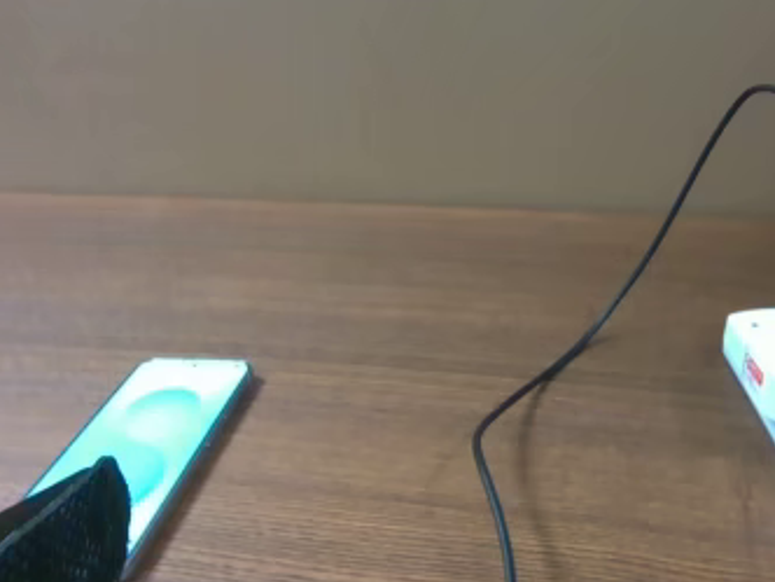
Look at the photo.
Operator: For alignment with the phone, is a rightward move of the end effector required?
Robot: no
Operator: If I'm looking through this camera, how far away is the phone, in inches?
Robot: about 15.2 in
